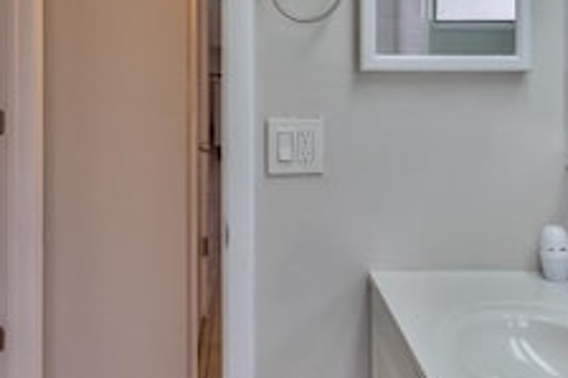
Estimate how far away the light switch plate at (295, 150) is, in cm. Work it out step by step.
Edge pixels: (295, 117), (295, 176)
Real size ≈ 13.5 cm
Size in pixels = 176 - 117 = 59 px
Focal length ≈ 730 px
Depth = focal length × real size / size in pixels = 730 × 13.5 / 59 = 167.0 cm
